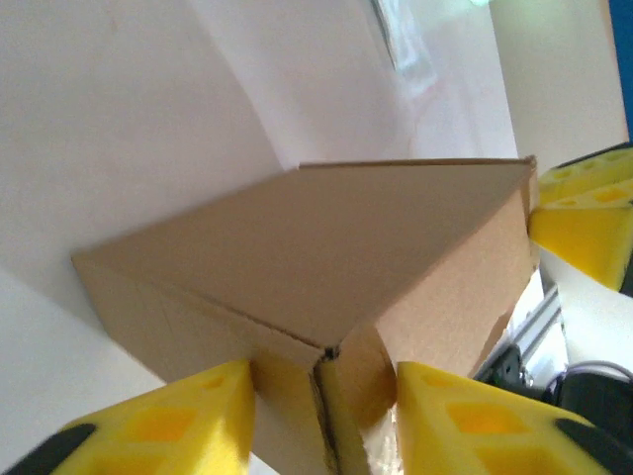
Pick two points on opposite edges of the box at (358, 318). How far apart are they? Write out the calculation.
Real size: about 17.8 cm
Endpoints: (106, 329), (509, 312)
Size in pixels = sqrt((509 - 106)^2 + (329 - 312)^2) = 403 px
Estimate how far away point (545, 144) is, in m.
0.617
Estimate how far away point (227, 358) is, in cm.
10.2
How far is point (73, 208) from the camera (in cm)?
18.6
